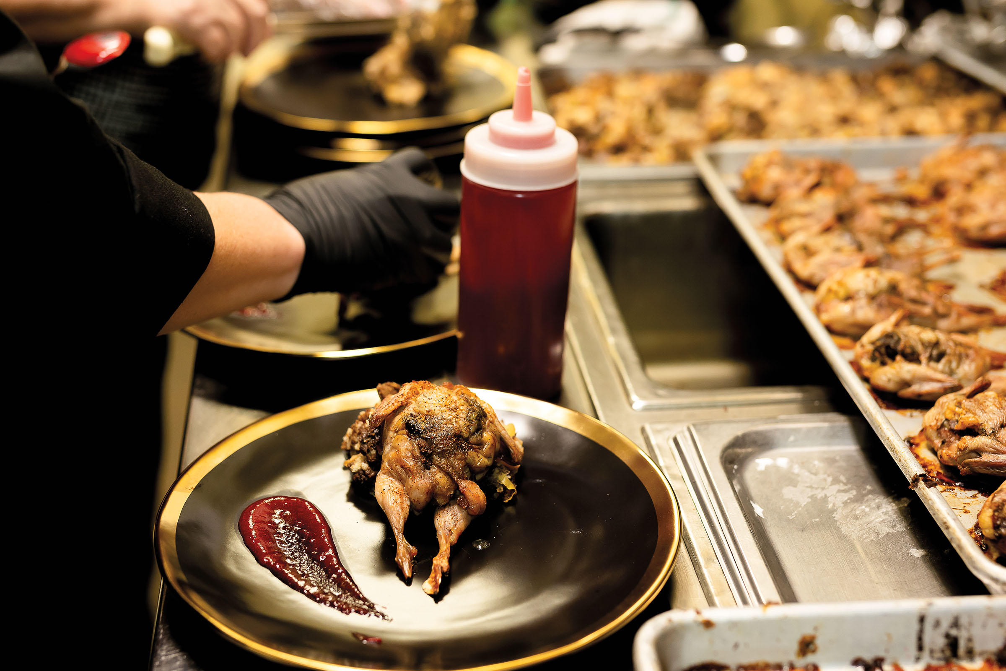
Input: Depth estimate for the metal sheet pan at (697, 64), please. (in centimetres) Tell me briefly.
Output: The range from the camera to the metal sheet pan at (697, 64) is 127.5cm.
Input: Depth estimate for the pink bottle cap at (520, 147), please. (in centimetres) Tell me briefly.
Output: The range from the camera to the pink bottle cap at (520, 147) is 65.4cm.
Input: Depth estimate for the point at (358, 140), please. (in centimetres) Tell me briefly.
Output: The range from the camera to the point at (358, 140) is 101.7cm.
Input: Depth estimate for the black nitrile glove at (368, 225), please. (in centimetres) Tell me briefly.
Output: The range from the camera to the black nitrile glove at (368, 225) is 76.6cm.
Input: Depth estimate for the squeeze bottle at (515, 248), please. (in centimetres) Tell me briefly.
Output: The range from the camera to the squeeze bottle at (515, 248) is 68.3cm.
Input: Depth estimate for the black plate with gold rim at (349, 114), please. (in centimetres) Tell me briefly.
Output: The range from the camera to the black plate with gold rim at (349, 114) is 107.4cm.
